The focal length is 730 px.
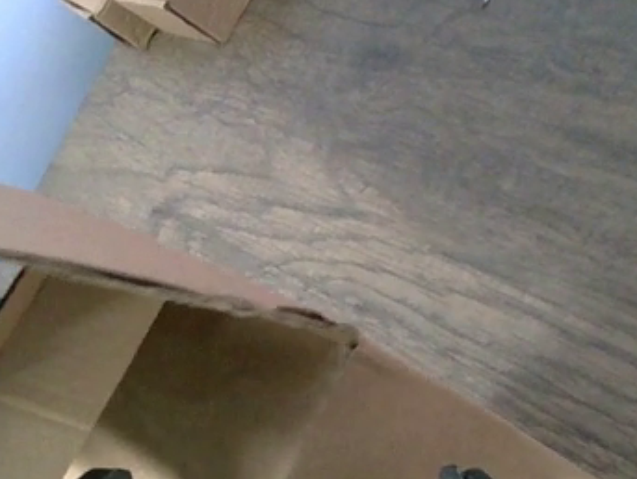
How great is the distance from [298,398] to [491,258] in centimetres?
20.8

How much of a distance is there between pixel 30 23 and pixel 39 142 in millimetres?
112

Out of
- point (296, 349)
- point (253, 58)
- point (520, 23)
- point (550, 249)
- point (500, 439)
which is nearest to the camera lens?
point (296, 349)

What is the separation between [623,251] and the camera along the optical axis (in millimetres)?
269

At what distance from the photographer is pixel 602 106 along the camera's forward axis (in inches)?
11.68

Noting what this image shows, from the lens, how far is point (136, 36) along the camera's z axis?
0.586 metres

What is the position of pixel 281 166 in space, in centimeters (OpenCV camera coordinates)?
(-2.2, -4.2, 41.9)

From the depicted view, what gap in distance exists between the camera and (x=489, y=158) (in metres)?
0.323

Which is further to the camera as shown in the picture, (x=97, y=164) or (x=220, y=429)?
(x=97, y=164)

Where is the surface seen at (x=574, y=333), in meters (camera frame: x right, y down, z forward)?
(0.093, 0.034, 0.269)

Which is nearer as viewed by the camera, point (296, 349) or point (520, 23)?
point (296, 349)

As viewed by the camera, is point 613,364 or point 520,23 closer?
point 613,364

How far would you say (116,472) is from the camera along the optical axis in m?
0.091

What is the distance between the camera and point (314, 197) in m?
0.390

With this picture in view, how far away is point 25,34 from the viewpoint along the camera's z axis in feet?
2.144

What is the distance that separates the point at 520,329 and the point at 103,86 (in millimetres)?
465

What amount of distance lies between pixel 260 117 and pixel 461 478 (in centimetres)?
37.7

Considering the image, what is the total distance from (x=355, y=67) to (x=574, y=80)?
0.133 metres

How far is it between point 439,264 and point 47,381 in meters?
0.215

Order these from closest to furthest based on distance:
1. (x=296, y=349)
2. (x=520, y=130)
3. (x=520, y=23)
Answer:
1. (x=296, y=349)
2. (x=520, y=130)
3. (x=520, y=23)

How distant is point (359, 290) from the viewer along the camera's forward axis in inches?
13.59

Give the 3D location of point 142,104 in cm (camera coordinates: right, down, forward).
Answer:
(-13.9, -10.6, 56.2)

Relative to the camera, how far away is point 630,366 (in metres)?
0.252
